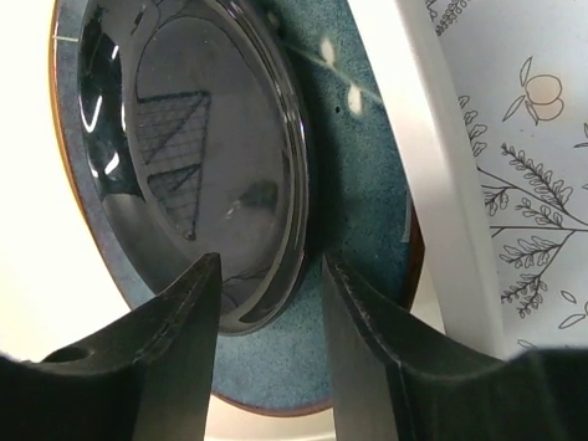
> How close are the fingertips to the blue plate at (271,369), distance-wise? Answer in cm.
Approximately 6.1 cm
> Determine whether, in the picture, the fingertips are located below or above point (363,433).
Above
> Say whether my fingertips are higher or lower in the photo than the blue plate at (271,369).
Higher
